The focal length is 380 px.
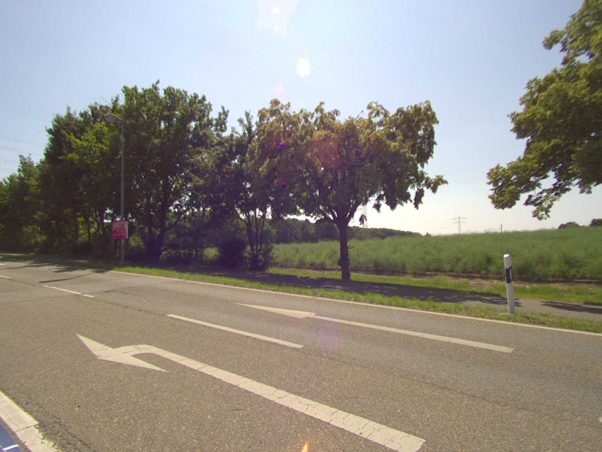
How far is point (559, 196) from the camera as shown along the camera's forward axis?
1131 cm

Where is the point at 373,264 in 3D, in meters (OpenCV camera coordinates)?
(4.39, 2.26, 23.47)

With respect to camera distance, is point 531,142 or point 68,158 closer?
point 531,142

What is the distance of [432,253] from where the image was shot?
23480 millimetres

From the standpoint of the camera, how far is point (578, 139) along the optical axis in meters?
9.18

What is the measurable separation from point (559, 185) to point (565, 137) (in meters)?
1.42

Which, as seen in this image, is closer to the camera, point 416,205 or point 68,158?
point 416,205

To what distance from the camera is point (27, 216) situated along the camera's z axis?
37382 millimetres

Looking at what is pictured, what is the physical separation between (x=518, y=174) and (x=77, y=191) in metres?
25.4

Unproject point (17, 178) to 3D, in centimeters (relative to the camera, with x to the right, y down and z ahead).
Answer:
(-3237, -519, 4191)

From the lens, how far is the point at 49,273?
546 inches

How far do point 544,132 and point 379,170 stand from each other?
4.73m

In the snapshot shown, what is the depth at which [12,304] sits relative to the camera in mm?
7737

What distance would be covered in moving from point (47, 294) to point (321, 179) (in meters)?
11.1

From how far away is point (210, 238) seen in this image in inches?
892

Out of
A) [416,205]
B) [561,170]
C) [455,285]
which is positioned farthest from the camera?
[455,285]

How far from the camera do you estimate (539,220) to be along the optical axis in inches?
458

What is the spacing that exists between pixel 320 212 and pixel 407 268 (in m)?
8.29

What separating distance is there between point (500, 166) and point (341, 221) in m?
6.25

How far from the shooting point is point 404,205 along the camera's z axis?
44.3ft

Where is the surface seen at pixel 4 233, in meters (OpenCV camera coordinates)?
(-34.50, 0.82, 42.65)

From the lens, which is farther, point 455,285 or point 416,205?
point 455,285

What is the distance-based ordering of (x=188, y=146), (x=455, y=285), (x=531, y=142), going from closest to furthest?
(x=531, y=142), (x=455, y=285), (x=188, y=146)
